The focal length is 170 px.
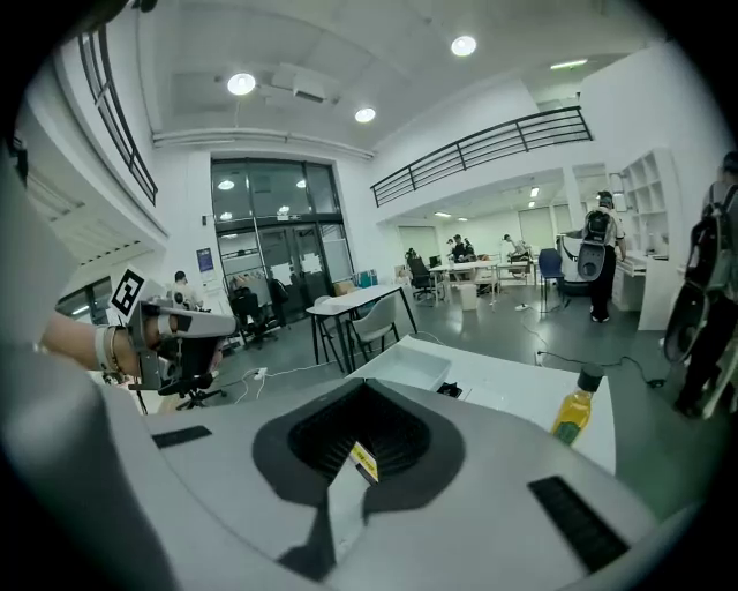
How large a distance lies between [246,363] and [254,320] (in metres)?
0.855

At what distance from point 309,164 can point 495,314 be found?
18.577 ft

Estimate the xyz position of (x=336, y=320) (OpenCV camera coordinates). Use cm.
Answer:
(-28.7, 26.4, 161.1)

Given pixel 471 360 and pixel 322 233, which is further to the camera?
pixel 322 233

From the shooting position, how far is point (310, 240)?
4296mm

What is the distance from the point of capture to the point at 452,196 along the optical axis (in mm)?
3689

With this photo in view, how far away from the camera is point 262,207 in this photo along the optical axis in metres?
3.468

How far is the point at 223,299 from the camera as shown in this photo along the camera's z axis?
2837 millimetres

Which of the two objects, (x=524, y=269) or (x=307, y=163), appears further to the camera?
(x=307, y=163)

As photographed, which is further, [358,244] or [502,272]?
[358,244]

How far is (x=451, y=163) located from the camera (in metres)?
3.399

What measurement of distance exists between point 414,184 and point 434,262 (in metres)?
2.516

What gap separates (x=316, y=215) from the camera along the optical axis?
14.277 feet

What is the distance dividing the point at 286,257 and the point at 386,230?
127.39 inches

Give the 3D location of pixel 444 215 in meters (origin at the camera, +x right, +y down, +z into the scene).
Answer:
(2.393, -2.367, 4.839)

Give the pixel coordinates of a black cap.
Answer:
(590,378)

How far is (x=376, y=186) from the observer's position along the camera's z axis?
5077mm

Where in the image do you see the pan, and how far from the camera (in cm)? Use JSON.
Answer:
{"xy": [404, 368], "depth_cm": 39.6}

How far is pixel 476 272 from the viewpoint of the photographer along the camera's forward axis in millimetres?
3153
